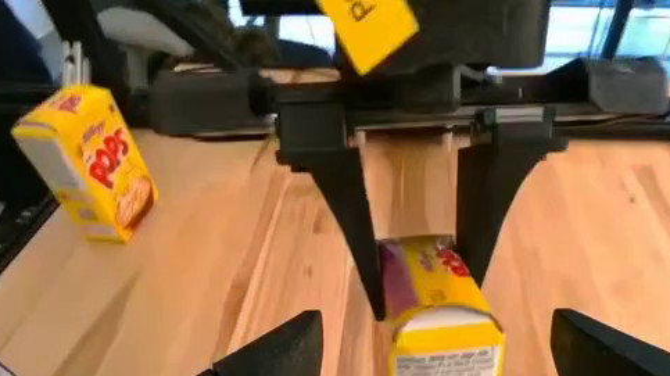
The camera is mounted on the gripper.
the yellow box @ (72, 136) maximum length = 12.7 centimetres.
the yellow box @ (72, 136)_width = 8.1 centimetres.
